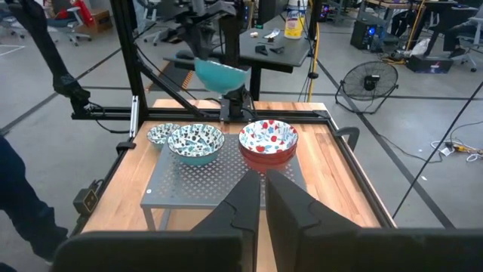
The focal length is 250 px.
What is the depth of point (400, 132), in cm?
248.8
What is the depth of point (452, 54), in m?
4.04
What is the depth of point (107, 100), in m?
2.80
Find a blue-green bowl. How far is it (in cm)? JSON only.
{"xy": [197, 140], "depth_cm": 53.3}
